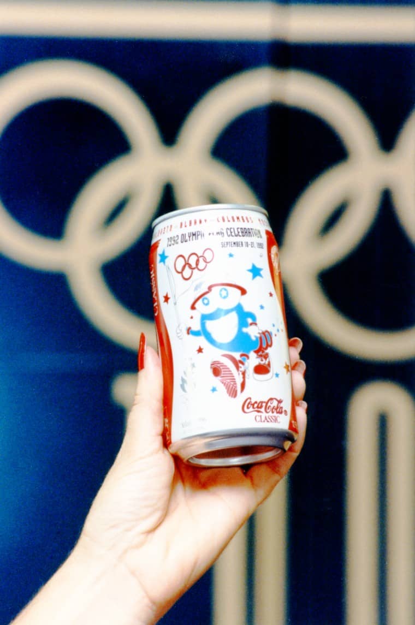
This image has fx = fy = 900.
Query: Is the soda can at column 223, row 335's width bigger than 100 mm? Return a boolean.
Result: false
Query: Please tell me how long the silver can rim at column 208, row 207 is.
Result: approximately 55 mm
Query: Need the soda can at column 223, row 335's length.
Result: approximately 126 mm
